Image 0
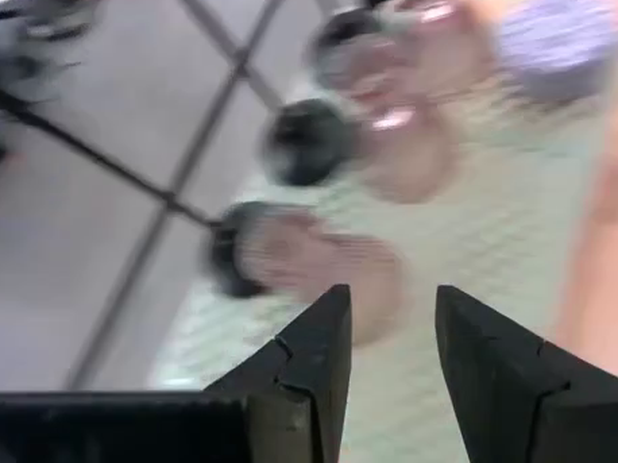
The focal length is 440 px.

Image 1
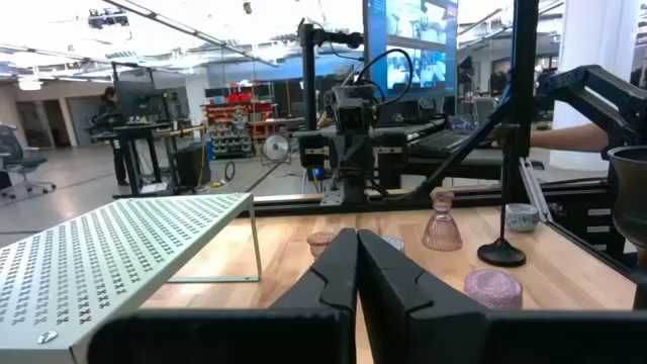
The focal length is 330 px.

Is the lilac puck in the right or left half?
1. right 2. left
1
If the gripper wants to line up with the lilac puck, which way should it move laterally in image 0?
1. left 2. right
2
